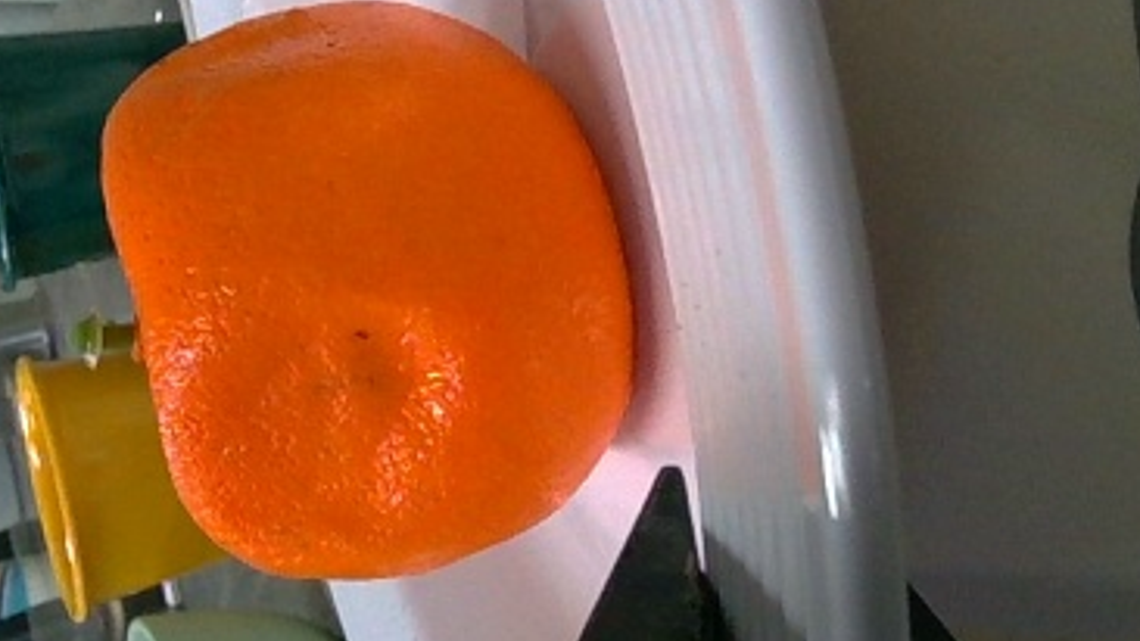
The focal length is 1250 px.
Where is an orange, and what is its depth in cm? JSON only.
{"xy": [362, 222], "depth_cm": 13.1}
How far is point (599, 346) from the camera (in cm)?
14.2
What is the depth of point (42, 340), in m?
0.867
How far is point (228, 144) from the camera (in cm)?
13.3
